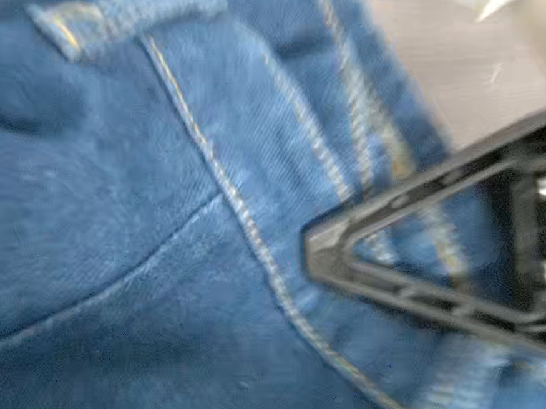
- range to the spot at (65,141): 98 millimetres.
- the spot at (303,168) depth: 130 millimetres.
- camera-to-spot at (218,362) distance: 107 millimetres.
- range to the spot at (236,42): 124 millimetres.
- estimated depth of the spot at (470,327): 123 millimetres.
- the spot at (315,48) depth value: 152 millimetres.
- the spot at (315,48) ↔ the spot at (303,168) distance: 45 millimetres.
